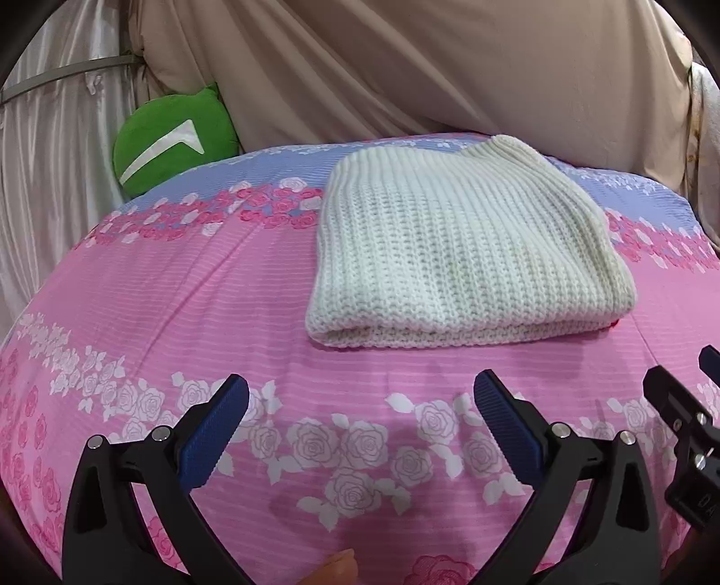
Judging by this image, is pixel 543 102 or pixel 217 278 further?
pixel 543 102

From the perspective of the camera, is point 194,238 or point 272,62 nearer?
point 194,238

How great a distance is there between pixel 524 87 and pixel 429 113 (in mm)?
211

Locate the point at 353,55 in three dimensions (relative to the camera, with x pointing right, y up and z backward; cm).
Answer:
(-0.8, 46.5, -39.5)

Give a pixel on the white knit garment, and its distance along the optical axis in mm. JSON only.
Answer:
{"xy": [468, 252], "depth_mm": 144}

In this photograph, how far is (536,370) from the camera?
13.4 cm

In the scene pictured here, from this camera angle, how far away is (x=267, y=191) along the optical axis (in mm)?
323

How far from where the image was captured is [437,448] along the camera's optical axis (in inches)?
4.39

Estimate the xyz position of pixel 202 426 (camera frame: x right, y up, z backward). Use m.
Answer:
(-0.048, -0.042, -0.070)

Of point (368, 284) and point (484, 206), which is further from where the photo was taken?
point (484, 206)

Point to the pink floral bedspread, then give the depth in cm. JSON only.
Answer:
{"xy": [225, 292], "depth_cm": 19.9}

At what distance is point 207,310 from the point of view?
186mm

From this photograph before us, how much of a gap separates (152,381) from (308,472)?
122 mm

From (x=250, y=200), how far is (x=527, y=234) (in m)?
0.29

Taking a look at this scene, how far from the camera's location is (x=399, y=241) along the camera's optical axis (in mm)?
155

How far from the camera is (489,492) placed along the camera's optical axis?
0.296ft

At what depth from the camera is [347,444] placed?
0.12m

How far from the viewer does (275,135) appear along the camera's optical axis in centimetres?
54.5

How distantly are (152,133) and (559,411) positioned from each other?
80.7 centimetres
